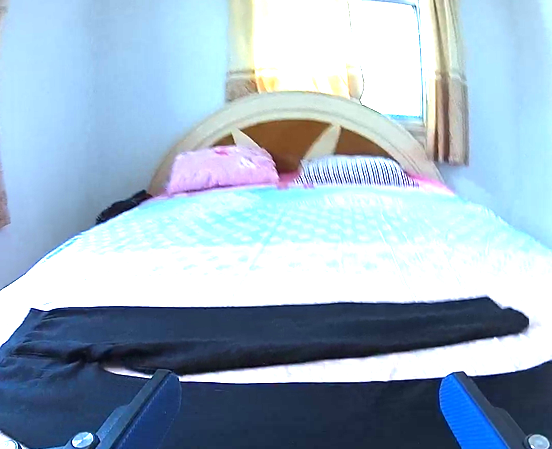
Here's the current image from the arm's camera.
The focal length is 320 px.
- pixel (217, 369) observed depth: 0.319 m
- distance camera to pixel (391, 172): 1.519 m
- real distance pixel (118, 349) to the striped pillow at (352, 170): 1.408 m
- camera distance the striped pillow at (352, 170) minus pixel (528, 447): 1.503 m
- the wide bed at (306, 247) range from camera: 0.706 m
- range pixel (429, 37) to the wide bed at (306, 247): 1.744 m
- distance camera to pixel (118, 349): 0.342 m
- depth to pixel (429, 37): 1.543 m
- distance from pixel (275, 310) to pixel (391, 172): 1.294 m
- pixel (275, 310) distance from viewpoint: 0.436 m
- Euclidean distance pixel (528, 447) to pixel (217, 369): 0.323 m
